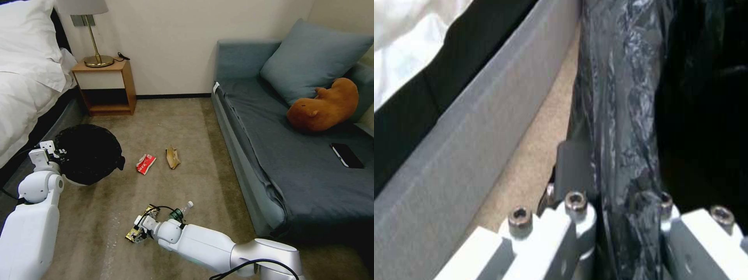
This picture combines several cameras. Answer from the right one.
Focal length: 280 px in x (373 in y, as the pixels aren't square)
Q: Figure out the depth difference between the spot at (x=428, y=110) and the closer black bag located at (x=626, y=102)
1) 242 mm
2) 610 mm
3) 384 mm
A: 3
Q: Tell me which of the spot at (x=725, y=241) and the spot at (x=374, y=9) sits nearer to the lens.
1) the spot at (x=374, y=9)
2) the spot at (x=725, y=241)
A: 2
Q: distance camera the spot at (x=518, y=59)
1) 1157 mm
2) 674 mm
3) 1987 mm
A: 2
